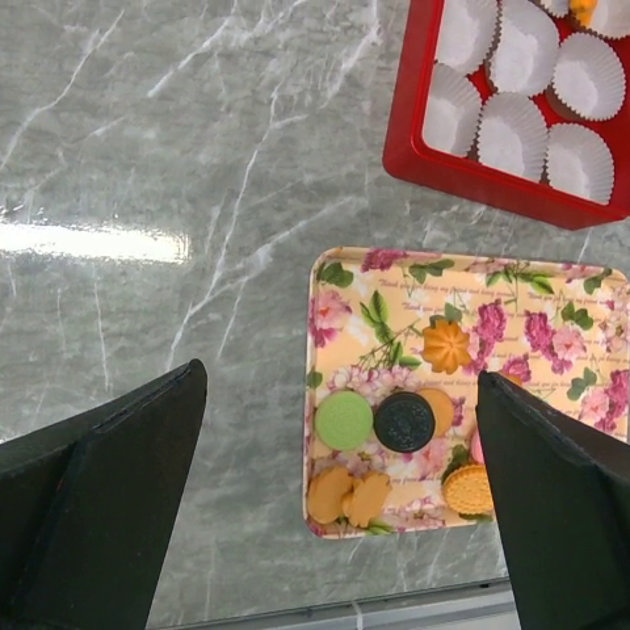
After spinning the image a half circle, would the red box near x=410, y=160 lie left or right of centre?
Answer: left
Which direction of camera yaw, right or left, would bring the red box near x=410, y=160 closer to the middle of the image?
Answer: right
